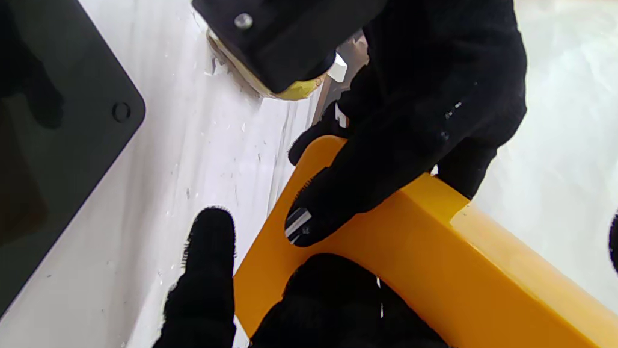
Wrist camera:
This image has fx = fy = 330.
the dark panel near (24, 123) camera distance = 13.9 centimetres
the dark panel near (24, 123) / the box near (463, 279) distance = 17.3 centimetres
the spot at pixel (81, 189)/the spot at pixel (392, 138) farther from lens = The spot at pixel (81, 189)
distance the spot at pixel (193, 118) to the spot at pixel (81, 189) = 13.2 centimetres
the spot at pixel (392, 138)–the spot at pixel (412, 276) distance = 4.6 centimetres
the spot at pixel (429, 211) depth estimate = 10.3 centimetres
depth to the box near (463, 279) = 9.4 centimetres
